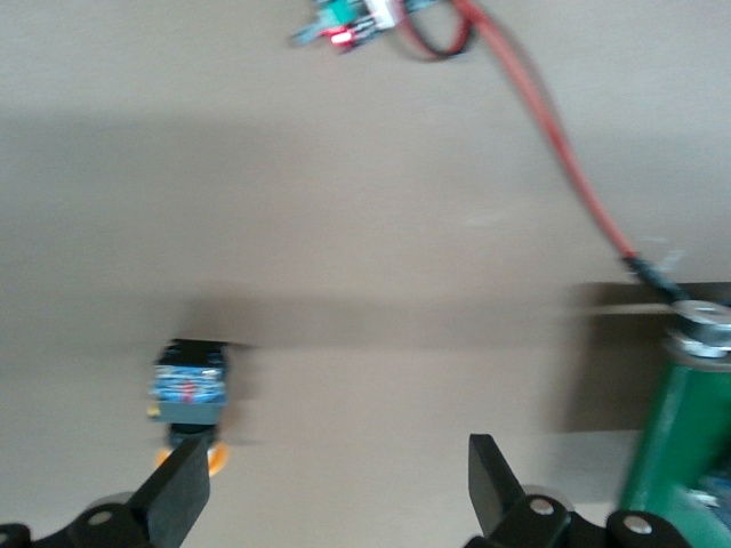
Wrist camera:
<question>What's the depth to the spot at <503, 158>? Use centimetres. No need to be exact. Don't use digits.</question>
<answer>Twenty-four centimetres</answer>
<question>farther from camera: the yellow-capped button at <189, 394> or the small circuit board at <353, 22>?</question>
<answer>The yellow-capped button</answer>
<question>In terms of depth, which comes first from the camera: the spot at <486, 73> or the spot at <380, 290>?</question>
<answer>The spot at <486, 73></answer>
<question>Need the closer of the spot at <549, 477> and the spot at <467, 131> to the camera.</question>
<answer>The spot at <467, 131></answer>
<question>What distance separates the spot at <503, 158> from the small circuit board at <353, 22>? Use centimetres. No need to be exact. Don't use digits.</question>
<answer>Ten centimetres</answer>
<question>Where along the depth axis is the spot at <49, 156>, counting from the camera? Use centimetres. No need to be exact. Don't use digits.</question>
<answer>Twenty-two centimetres</answer>
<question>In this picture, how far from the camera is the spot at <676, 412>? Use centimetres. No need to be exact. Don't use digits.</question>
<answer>Twenty-three centimetres</answer>
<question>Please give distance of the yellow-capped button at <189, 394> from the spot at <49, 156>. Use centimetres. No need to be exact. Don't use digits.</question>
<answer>Fourteen centimetres</answer>
